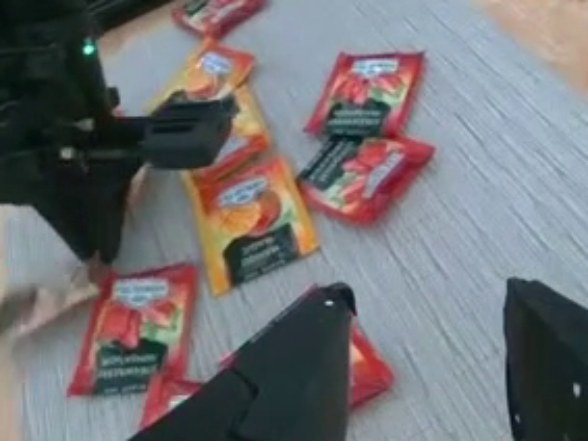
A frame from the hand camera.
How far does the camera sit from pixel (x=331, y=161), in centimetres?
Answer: 40.7 centimetres from the camera.
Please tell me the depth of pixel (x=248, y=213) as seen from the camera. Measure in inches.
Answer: 16.0 inches, roughly.
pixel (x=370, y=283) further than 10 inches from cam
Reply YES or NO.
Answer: YES
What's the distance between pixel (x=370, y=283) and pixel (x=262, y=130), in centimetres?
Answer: approx 14.7 centimetres
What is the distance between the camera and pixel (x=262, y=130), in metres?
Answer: Depth: 0.445 metres.
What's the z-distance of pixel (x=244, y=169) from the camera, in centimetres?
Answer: It's roughly 43.2 centimetres from the lens.
